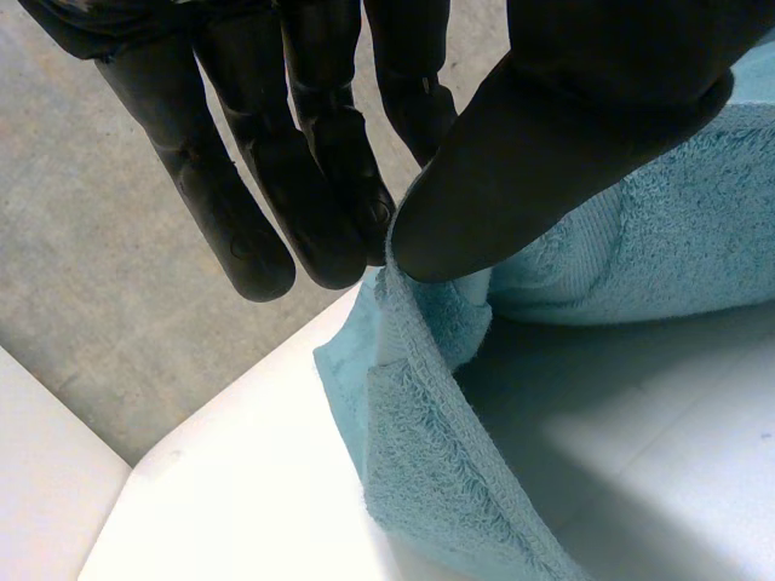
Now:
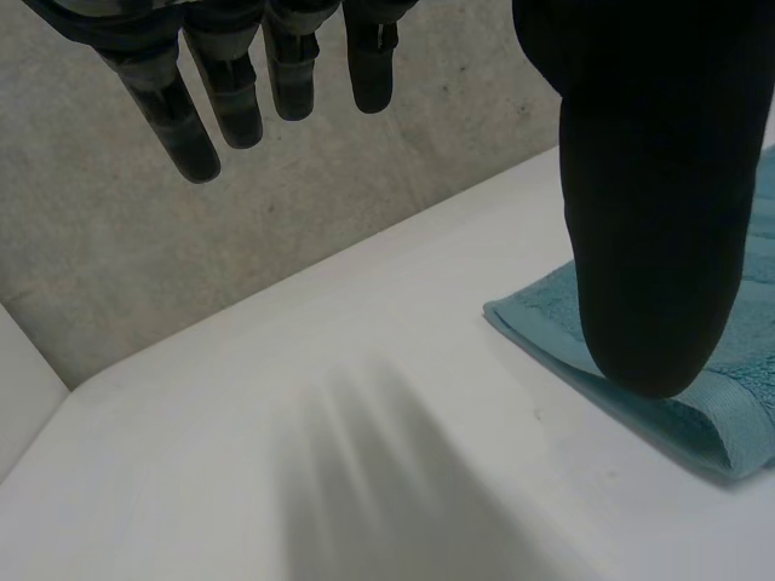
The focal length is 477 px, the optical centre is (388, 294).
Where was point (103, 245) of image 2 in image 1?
[137, 315]
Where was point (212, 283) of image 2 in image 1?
[249, 332]
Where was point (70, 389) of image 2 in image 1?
[132, 465]
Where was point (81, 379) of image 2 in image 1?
[140, 454]
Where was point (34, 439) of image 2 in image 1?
[104, 523]
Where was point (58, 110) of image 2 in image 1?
[72, 194]
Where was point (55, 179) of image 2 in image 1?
[80, 261]
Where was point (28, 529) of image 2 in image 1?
out of view
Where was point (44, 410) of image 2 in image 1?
[109, 492]
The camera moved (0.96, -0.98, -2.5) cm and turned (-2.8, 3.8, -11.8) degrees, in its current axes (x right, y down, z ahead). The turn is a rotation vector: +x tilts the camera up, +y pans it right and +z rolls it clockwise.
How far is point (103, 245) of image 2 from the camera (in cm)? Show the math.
Same point in image 1: (137, 315)
Lens distortion: small
Without the rotation = (137, 315) rotated by (2.8, -3.8, 11.8) degrees = (98, 235)
Disparity in y = 235 − 245 = -10 px
Pixels from centre = 235 − 294 = -59 px
Depth = (focal length × move down − pixels from centre × move ahead) / disparity = (477 × (-0.98) − (-59) × (-2.5)) / (-10) = (-467.46 − 147.5) / (-10) = -614.96 / (-10) = 61.5 cm
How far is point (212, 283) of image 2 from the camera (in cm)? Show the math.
Same point in image 1: (249, 332)
Lens distortion: small
Without the rotation = (249, 332) rotated by (2.8, -3.8, 11.8) degrees = (212, 276)
Disparity in y = 276 − 283 = -7 px, too small to triangulate
Depth by eye ≈ 67.4 cm
